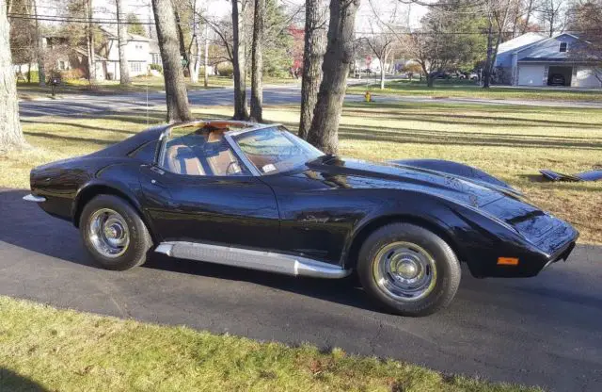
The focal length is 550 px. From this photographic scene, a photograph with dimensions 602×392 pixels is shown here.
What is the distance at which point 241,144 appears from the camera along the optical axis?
476 cm

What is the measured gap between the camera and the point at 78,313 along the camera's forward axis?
399 cm

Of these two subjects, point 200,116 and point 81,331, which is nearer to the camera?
point 81,331

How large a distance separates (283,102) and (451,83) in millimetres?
42074

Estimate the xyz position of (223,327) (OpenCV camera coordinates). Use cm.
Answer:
(-54, 91, 381)

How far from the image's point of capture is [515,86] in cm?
6650

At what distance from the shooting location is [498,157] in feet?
38.8

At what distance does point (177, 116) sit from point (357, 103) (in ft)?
66.0

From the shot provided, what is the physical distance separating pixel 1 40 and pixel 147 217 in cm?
838

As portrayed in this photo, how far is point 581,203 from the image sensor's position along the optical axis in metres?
7.42

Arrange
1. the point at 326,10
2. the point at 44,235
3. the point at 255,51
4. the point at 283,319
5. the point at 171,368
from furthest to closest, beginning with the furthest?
the point at 255,51 → the point at 326,10 → the point at 44,235 → the point at 283,319 → the point at 171,368

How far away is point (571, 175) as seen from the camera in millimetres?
9008

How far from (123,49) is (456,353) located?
173ft

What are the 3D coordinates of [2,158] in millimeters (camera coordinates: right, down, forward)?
(-5819, -724, 10734)

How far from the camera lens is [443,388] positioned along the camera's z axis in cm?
299

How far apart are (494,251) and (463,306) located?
2.19ft

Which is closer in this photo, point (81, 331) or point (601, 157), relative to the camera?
point (81, 331)

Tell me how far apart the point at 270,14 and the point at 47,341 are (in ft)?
142

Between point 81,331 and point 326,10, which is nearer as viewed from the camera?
point 81,331

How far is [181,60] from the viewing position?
1673 centimetres

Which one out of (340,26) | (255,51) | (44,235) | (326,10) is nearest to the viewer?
(44,235)

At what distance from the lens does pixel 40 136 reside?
15312mm

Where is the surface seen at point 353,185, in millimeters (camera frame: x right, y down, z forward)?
(397, -82, 4188)
